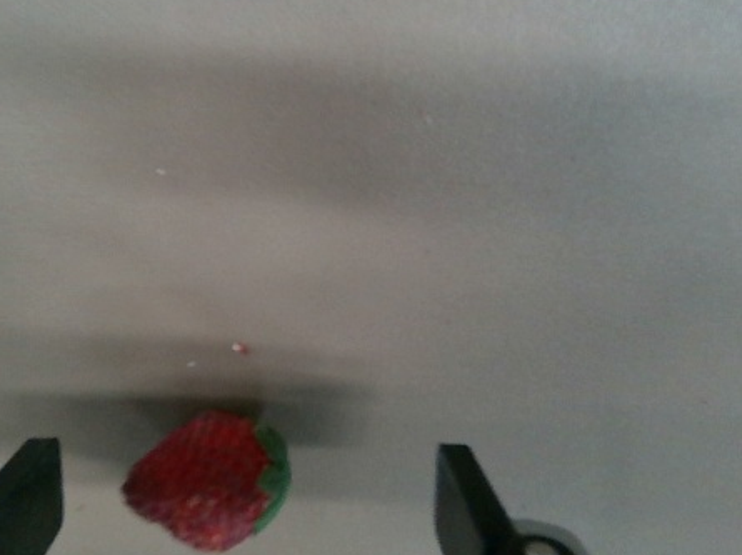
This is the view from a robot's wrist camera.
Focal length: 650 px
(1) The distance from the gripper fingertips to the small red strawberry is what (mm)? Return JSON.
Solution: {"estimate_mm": 19}
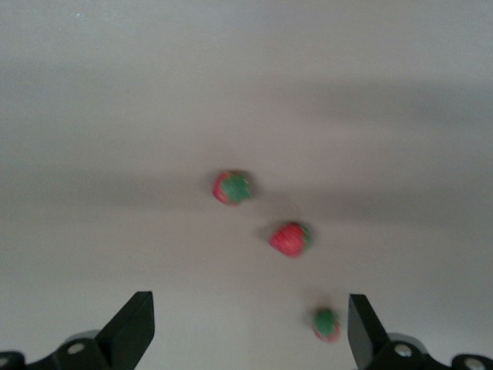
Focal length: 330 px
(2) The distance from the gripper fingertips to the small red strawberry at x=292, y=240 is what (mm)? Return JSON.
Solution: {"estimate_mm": 143}
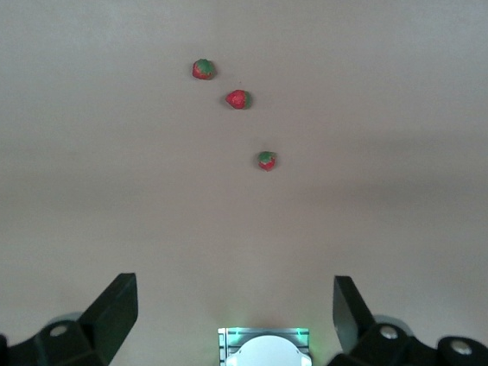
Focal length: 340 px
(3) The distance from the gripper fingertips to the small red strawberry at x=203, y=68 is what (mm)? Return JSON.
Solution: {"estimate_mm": 439}
